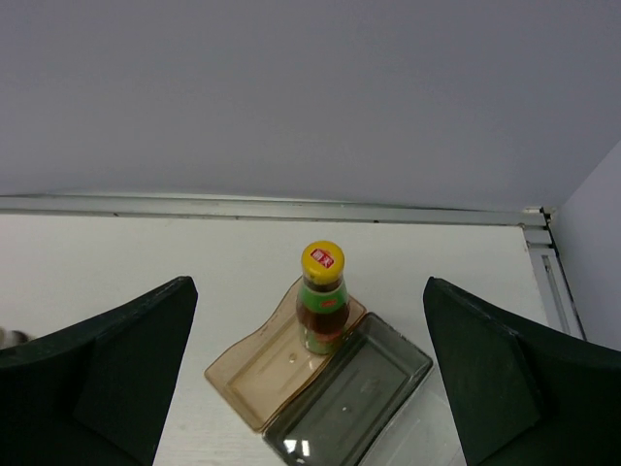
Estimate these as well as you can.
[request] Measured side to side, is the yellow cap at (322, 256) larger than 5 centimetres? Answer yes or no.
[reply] No
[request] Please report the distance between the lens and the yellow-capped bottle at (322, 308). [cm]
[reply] 32.2 centimetres
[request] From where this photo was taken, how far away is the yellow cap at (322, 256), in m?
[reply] 0.288 metres
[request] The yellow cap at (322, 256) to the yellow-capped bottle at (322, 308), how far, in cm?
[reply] 5.7 centimetres
